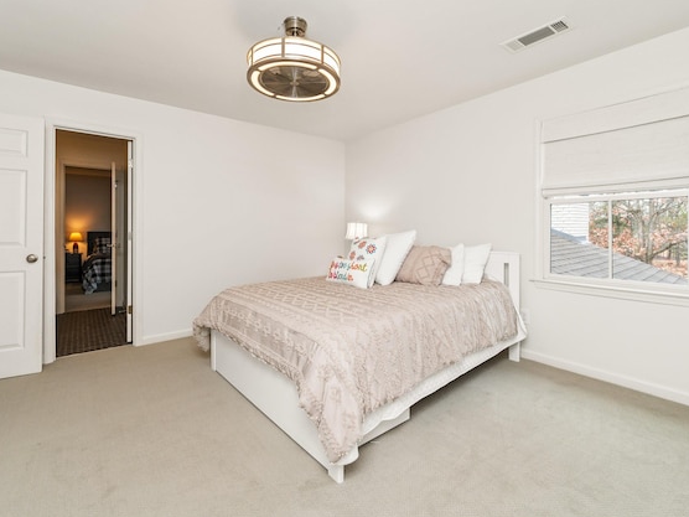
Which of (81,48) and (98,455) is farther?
(81,48)

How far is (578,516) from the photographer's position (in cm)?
147

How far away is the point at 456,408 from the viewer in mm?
2362

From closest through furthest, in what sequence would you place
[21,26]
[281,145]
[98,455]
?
[98,455] → [21,26] → [281,145]

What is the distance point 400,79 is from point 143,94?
2378 mm

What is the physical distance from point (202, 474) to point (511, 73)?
349 centimetres

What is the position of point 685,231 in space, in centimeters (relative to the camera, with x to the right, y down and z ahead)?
(228, -18, 248)

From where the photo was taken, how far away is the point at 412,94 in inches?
134

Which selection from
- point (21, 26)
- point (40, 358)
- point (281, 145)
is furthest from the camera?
point (281, 145)

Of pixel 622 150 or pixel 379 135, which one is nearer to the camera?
pixel 622 150

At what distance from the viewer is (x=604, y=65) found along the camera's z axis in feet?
8.96

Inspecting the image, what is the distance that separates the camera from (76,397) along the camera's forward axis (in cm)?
244

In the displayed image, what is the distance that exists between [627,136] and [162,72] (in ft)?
11.7

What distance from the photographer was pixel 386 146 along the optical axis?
4.50m

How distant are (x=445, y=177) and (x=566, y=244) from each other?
52.6 inches

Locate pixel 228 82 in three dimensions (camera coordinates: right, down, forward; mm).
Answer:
(-995, -1509, 3085)

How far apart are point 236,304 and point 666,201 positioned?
3079 mm

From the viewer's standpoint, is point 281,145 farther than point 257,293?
Yes

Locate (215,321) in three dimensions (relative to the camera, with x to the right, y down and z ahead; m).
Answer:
(-0.99, 0.48, 2.74)

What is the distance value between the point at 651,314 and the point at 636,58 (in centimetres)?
179

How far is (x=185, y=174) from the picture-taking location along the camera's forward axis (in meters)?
3.76

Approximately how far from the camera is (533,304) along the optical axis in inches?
126

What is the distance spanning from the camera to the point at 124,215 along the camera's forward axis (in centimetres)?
493
